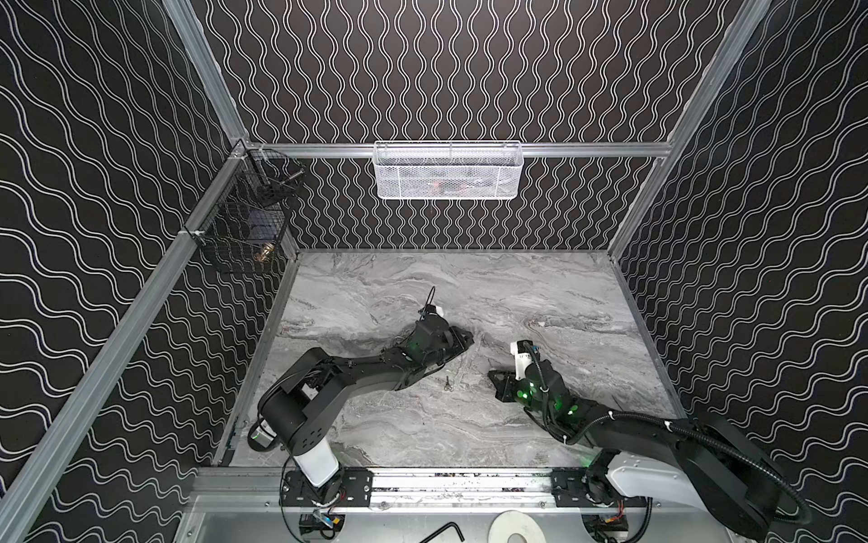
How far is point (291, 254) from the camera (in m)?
1.248
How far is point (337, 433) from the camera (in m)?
0.839
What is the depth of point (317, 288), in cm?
112.4
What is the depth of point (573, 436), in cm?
63.4
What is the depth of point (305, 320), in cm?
104.7
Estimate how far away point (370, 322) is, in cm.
104.1
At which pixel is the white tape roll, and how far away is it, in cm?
(510, 522), 71.4 cm
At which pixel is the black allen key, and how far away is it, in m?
(453, 524), 0.714 m
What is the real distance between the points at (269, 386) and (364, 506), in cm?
40.1
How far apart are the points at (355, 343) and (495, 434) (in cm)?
46.2
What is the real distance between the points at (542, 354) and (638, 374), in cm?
26.1
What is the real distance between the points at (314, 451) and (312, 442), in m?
0.091
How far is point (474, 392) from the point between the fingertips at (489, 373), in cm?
8.1
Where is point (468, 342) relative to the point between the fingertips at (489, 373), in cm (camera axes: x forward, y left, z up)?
-2.0, 5.6, 8.1
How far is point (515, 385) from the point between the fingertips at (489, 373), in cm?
10.7
